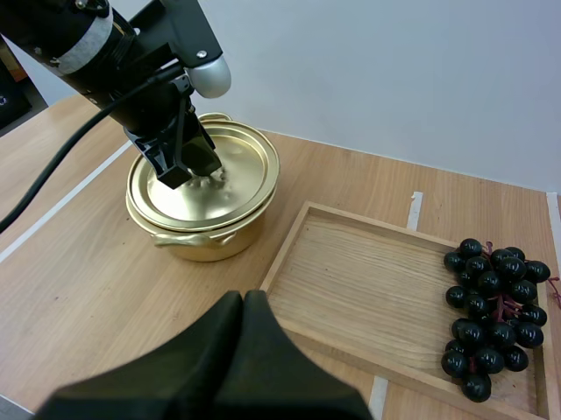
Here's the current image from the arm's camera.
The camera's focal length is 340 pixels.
The shallow wooden tray at x=351, y=271 has a depth from the camera of 364 millimetres.
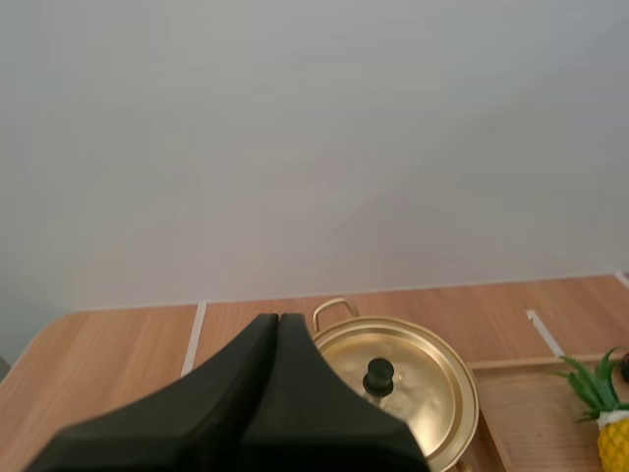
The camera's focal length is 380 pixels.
The pot at x=413, y=388 has a depth from the camera of 343 millimetres.
